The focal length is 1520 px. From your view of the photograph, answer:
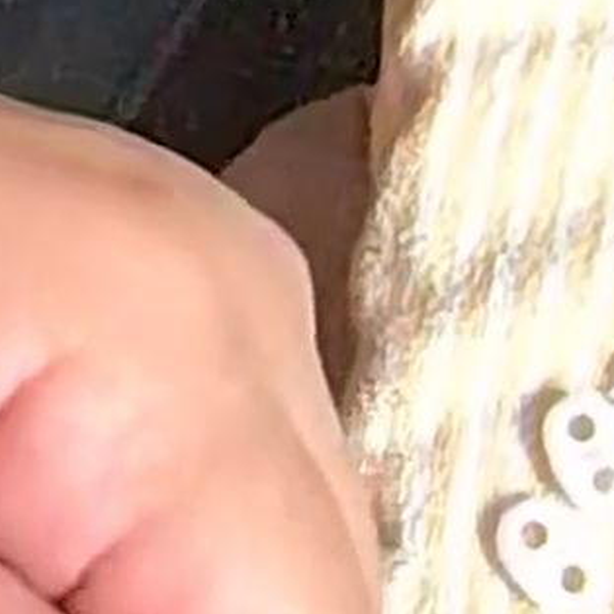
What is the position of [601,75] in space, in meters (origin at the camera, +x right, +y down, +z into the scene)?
(0.055, -0.044, 0.286)

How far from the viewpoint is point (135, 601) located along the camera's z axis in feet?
0.36

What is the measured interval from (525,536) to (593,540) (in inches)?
0.49

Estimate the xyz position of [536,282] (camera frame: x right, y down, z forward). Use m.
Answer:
(0.042, -0.004, 0.276)

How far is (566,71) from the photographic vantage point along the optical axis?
0.29m

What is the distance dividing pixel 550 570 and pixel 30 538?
0.563 ft

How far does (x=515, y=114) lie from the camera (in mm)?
285

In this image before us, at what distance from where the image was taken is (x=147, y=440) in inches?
4.40

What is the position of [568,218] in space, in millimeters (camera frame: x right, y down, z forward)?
(48, -16, 281)

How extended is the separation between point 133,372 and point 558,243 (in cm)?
17.7

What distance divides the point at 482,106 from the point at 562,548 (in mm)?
83

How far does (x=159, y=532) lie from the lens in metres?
0.11

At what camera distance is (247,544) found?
0.11m

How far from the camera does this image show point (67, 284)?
11.2cm

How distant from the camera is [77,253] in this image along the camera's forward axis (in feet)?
0.37

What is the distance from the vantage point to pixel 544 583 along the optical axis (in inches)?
10.57

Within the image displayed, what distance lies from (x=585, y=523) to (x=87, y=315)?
176 mm
